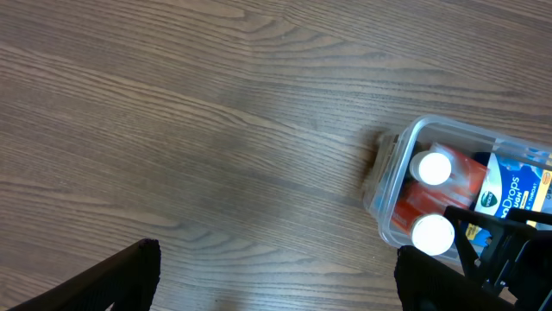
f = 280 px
To be level with the white cap at <432, 233>, the gripper must still advance 10.8 cm.
Relative to the gripper, the white cap at <432, 233> is on the right.
